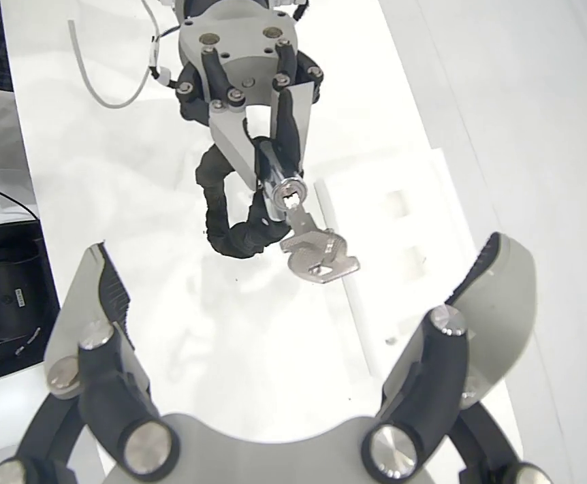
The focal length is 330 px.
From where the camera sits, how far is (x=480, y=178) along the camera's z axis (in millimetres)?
1269

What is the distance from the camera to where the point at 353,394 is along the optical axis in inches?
19.19

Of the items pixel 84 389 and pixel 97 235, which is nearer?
pixel 84 389

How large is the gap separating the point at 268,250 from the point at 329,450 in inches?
16.52

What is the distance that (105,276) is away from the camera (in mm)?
103

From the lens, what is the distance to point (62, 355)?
0.08m

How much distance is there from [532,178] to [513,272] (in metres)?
1.57

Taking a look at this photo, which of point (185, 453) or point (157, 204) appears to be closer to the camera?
point (185, 453)

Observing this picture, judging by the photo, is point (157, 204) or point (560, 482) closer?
point (157, 204)

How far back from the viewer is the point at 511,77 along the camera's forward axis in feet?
4.43

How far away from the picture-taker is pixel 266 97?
8.26 inches

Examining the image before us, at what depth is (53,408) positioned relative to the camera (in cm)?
7.4

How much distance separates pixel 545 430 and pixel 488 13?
1.75m

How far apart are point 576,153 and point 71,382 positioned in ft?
6.23

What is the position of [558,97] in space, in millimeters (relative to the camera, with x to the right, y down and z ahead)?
(1200, -651, 1396)

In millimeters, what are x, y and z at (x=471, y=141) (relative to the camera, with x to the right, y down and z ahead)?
(708, -401, 1277)

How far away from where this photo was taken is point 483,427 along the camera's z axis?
0.08 meters
